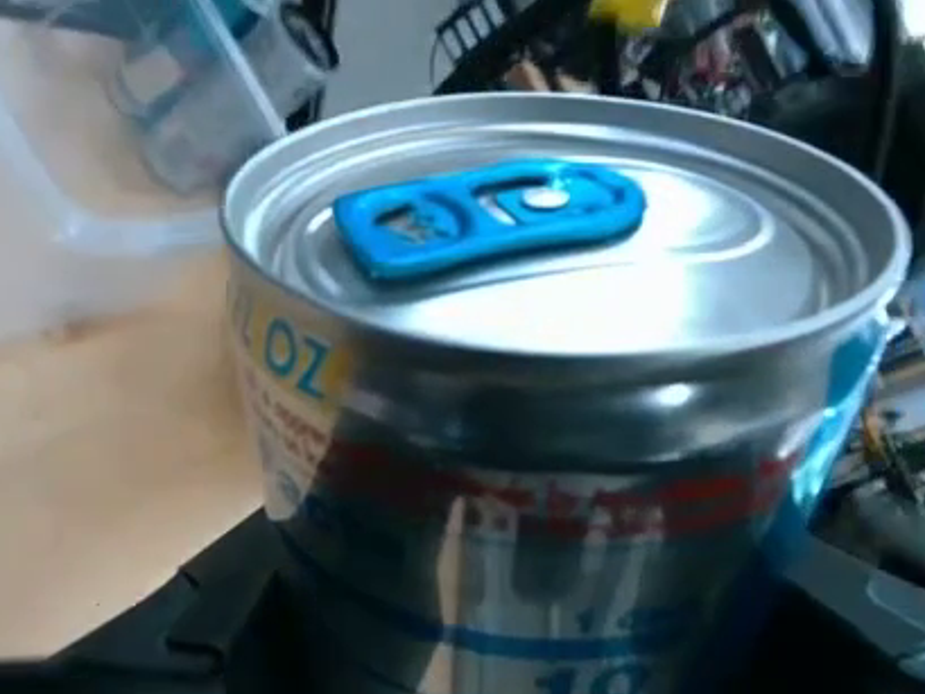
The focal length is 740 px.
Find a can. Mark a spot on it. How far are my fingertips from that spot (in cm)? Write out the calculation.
Where the fingertips would meet: pixel (492, 520), depth ~ 10.9 cm
Can: pixel (564, 283), depth ~ 6.7 cm
Ahead = object depth - fingertip depth = 6.7 - 10.9 = -4.2 cm
Right of the fingertips ~ 0.2 cm
Down from the fingertips ~ -2.9 cm
Distance = sqrt(ahead**2 + right**2 + down**2) = sqrt((-4.2)**2 + 0.2**2 + (-2.9)**2) = 5.1 cm
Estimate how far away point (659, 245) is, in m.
0.073
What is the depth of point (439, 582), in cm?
6.4
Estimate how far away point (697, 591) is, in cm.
6.5
